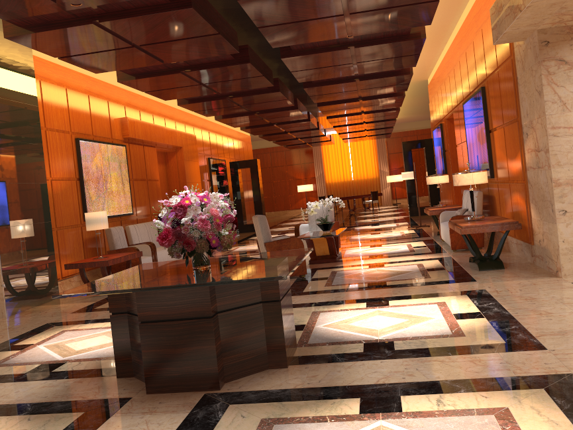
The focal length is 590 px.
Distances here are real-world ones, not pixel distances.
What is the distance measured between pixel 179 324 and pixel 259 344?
0.63 meters

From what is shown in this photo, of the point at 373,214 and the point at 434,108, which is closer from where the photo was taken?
the point at 434,108

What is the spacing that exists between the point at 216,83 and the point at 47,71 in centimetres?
276

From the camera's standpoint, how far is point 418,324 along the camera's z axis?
5.11 meters

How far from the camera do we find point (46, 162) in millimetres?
9188

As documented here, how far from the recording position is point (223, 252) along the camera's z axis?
13776mm

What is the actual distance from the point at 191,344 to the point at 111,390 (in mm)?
750

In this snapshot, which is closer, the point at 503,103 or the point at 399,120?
the point at 503,103

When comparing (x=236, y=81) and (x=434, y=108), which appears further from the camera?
(x=434, y=108)

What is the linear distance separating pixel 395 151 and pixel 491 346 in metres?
27.2

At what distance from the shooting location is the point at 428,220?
1704 cm

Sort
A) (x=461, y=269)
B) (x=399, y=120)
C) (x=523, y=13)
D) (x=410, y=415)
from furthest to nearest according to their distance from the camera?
(x=399, y=120) > (x=461, y=269) > (x=523, y=13) > (x=410, y=415)

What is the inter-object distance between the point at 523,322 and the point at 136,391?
10.1 ft

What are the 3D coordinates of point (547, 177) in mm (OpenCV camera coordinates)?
(2929, -417, 6589)

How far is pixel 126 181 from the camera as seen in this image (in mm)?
12004

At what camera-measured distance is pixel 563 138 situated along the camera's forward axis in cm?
639

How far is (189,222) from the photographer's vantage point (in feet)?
14.2

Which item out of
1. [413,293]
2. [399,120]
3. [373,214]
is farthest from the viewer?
[399,120]

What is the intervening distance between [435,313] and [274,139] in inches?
678

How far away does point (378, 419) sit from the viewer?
3.18m

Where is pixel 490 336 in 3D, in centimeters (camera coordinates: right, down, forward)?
(156, 93, 452)

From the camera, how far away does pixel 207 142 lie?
60.6 ft

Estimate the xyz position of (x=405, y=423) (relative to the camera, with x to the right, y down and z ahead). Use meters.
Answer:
(0.62, 1.09, 3.10)
